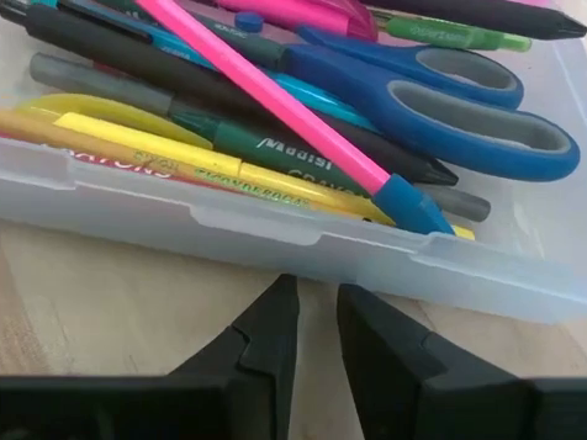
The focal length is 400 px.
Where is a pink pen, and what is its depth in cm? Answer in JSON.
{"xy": [398, 199], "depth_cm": 9.6}
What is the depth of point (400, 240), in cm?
8.9
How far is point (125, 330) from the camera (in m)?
0.101
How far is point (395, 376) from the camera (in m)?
0.068
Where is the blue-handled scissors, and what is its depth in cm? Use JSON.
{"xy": [434, 94], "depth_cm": 11.3}
